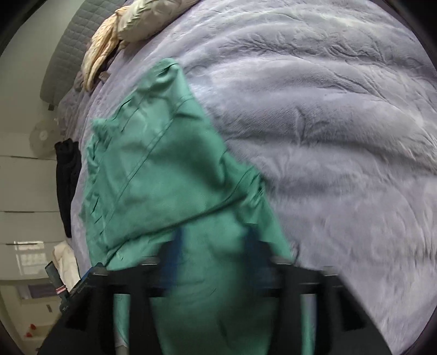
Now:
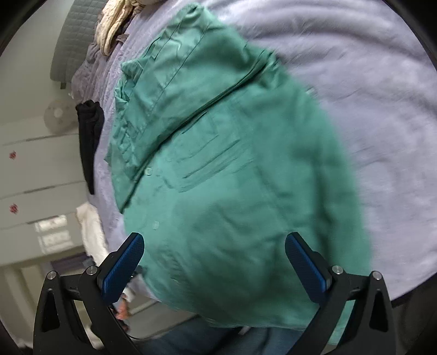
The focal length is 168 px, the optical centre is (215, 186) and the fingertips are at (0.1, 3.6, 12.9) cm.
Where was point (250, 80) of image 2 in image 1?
[224, 207]
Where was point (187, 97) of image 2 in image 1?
[151, 208]
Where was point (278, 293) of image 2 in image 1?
out of view
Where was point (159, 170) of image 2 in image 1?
[129, 261]
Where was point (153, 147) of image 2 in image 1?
[122, 240]
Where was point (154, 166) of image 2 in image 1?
[125, 254]
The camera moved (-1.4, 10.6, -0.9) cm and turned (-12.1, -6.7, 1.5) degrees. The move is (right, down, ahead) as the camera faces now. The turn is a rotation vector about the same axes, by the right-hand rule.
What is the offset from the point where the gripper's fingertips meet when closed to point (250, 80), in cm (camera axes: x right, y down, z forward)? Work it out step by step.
In image 1: (224, 207)
Lens distortion: too large to triangulate
Estimated depth ≈ 15.9 cm
Right of the camera ≈ 3.9 cm
Down from the camera ≈ -11.9 cm
From the fingertips = (right, down, depth) − fingertips = (3.9, -11.9, 15.9) − (0.1, 3.6, 12.9) = (3.8, -15.5, 3.0) cm
Between the fingers? no
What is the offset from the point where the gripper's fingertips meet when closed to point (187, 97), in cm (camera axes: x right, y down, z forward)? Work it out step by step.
In image 1: (151, 208)
Lens distortion: too large to triangulate
Estimated depth ≈ 20.2 cm
Right of the camera ≈ -3.8 cm
Down from the camera ≈ -12.0 cm
From the fingertips = (right, down, depth) − fingertips = (-3.8, -12.0, 20.2) − (0.1, 3.6, 12.9) = (-3.9, -15.6, 7.3) cm
Between the fingers? no
